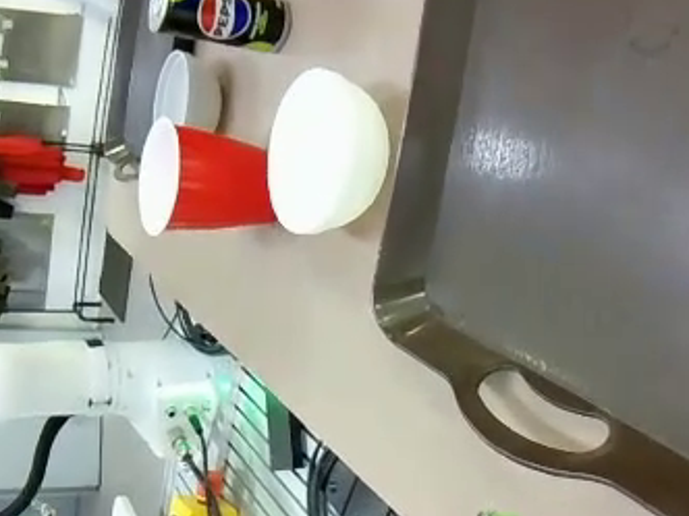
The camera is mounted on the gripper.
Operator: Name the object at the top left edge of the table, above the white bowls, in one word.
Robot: Can
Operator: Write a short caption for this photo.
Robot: Tableware and a large pan beside a robot arm
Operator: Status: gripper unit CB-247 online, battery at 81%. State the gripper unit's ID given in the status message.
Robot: CB-247
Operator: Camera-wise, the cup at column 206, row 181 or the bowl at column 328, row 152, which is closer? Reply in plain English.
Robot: I'd say the bowl.
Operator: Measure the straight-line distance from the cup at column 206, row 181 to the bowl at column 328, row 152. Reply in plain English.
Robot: ~15.4 centimeters
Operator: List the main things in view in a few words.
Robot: Soda can, red cup, white bowls, metal pan, robot arm, cables
